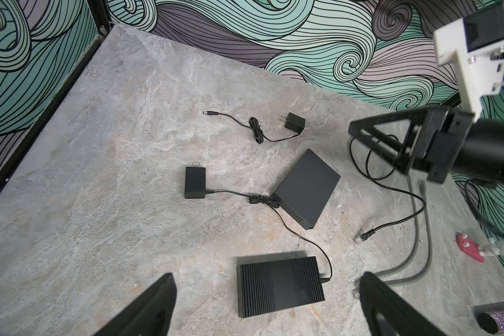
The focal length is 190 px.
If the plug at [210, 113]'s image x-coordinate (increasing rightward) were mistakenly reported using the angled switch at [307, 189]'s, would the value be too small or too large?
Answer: Too large
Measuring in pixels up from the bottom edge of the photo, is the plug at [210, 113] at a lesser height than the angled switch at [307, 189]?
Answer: No
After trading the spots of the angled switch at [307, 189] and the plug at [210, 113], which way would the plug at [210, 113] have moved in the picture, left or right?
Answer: Right
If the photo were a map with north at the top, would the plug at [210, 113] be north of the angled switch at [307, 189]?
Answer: Yes
